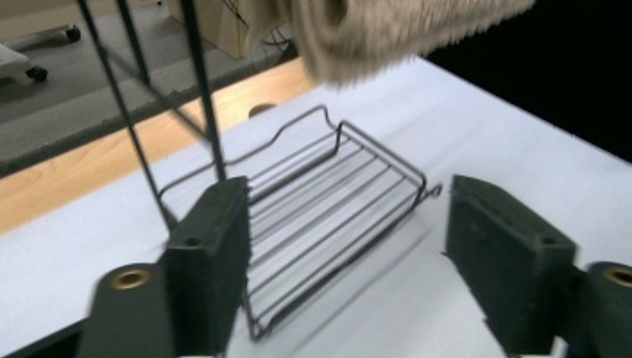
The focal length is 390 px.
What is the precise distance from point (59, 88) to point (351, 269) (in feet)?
5.22

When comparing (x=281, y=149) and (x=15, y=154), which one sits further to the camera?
(x=15, y=154)

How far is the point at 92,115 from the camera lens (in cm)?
138.1

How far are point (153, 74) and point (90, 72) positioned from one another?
247mm

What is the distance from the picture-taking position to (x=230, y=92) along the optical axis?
1.736ft

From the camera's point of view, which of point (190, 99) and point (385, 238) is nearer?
point (385, 238)

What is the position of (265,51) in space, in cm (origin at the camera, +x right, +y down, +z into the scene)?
(-23.3, -59.3, 180.2)

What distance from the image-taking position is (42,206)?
1.226 ft

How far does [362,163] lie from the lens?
42.4cm

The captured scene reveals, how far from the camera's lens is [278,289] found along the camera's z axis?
1.025ft

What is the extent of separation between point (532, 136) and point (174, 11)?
6.282 feet

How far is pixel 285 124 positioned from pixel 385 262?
0.677 ft

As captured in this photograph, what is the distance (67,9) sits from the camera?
117.0cm

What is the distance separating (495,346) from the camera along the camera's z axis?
292mm

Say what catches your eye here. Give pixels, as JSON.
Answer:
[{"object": "towel", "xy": [394, 11]}, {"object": "wire rack", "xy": [323, 203]}]

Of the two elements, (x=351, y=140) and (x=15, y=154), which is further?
(x=15, y=154)

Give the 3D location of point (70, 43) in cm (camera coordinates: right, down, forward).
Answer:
(-109.7, -60.5, 171.0)

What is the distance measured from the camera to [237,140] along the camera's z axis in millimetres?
436
